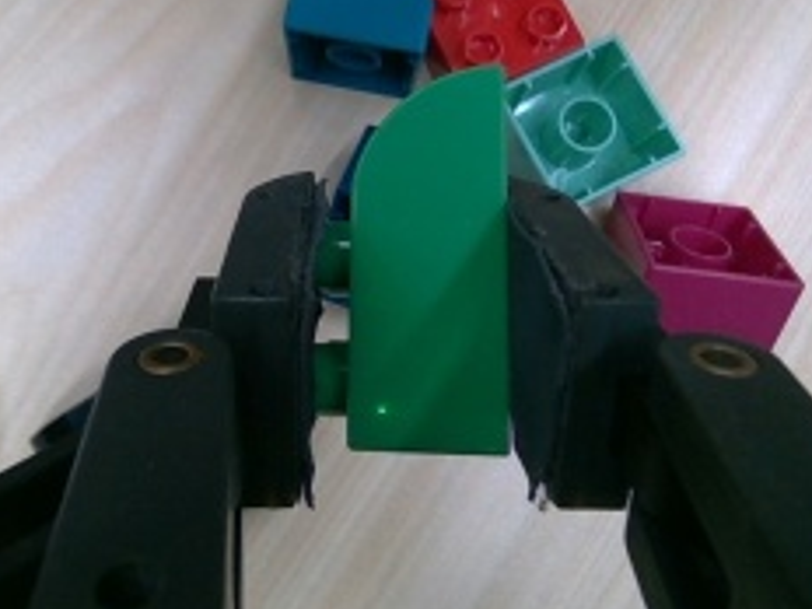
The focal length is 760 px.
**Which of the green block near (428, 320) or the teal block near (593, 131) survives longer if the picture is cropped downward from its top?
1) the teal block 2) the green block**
2)

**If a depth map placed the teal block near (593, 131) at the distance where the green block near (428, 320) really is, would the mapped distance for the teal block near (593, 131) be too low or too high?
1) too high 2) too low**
2)

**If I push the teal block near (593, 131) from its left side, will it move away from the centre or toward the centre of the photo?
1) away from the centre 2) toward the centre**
1)

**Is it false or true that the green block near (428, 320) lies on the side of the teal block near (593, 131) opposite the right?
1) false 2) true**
2)

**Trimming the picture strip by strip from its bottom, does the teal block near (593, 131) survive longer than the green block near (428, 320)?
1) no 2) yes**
2)

